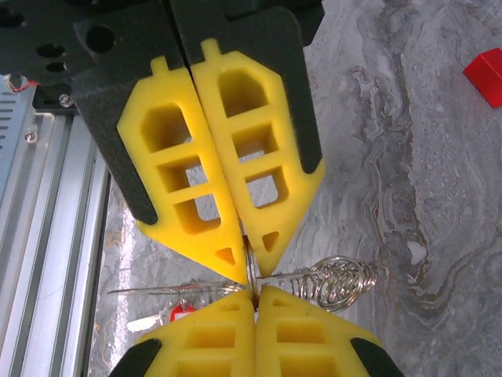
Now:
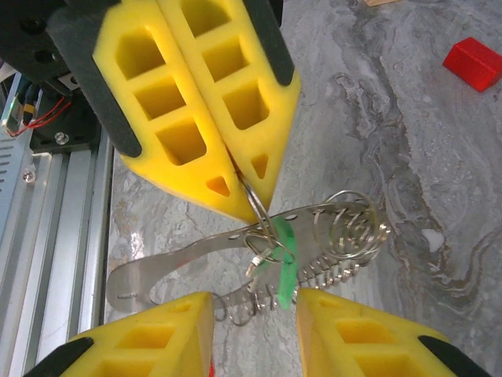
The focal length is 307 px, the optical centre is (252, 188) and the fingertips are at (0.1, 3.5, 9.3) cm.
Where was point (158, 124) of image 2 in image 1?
[177, 197]
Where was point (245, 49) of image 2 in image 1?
[276, 133]
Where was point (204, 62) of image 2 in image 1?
[232, 143]
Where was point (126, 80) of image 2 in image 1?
[149, 153]
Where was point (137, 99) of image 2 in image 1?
[159, 172]
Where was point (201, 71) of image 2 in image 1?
[227, 151]
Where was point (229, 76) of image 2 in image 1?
[255, 158]
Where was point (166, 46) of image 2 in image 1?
[195, 124]
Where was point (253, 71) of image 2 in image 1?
[281, 157]
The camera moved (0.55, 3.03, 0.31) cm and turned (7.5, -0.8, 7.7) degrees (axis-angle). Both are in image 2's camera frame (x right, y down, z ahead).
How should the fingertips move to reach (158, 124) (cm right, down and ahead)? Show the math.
Match in image 1: (177, 197)
Lens distortion: small
Without the rotation = (177, 197) rotated by (-7.5, 0.8, -7.7) degrees = (185, 247)
Disparity in y = 247 - 124 = 123 px
Pixels from centre = 247 - 188 = 59 px
Depth = (focal length * move down - pixels from centre * move ahead) / disparity = (307 * 3.03 - 59 * 0.31) / 123 = (930.21 - 18.29) / 123 = 911.92 / 123 = 7.4 cm
Right of the camera = (x - centre x) * depth / focal length = (158 - 252) * 7.4 / 307 = -2.3 cm
Down from the camera = (y - centre y) * depth / focal length = (124 - 188) * 7.4 / 307 = -1.5 cm
From the fingertips = (right, down, depth) - fingertips = (-2.3, -1.5, 7.4) - (0.1, 3.5, 9.3) = (-2.4, -5.0, -1.9) cm
Would closing now pinch that exact spot? no
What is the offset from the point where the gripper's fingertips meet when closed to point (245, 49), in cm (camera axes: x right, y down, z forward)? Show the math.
Match in image 1: (276, 133)
Lens distortion: small
Without the rotation = (276, 133) rotated by (-7.5, 0.8, -7.7) degrees = (275, 171)
Disparity in y = 171 - 49 = 122 px
Pixels from centre = 171 - 188 = -17 px
Depth = (focal length * move down - pixels from centre * move ahead) / disparity = (307 * 3.03 - (-17) * 0.31) / 122 = (930.21 - (-5.27)) / 122 = 935.48 / 122 = 7.7 cm
Right of the camera = (x - centre x) * depth / focal length = (245 - 252) * 7.7 / 307 = -0.2 cm
Down from the camera = (y - centre y) * depth / focal length = (49 - 188) * 7.7 / 307 = -3.5 cm
From the fingertips = (right, down, depth) - fingertips = (-0.2, -3.5, 7.7) - (0.1, 3.5, 9.3) = (-0.3, -7.0, -1.6) cm
Would closing now pinch that exact spot? no
